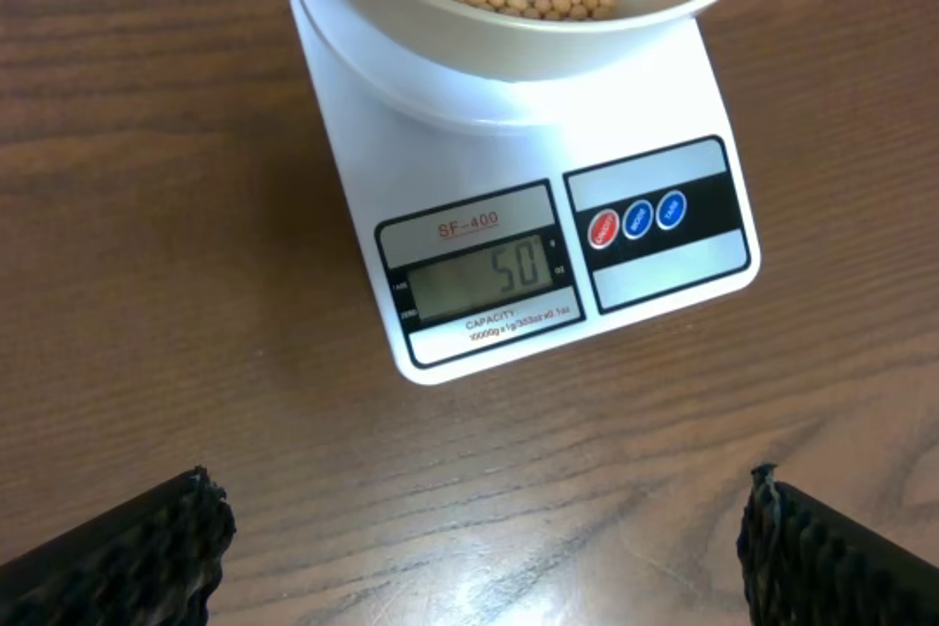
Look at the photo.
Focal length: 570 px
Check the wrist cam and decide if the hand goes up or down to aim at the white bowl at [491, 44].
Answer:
up
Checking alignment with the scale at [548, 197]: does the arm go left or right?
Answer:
right
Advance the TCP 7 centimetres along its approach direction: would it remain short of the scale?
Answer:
yes
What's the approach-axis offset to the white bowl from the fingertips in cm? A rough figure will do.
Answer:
roughly 8 centimetres
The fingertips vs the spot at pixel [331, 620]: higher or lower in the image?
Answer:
higher
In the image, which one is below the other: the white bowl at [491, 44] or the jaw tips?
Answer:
the jaw tips
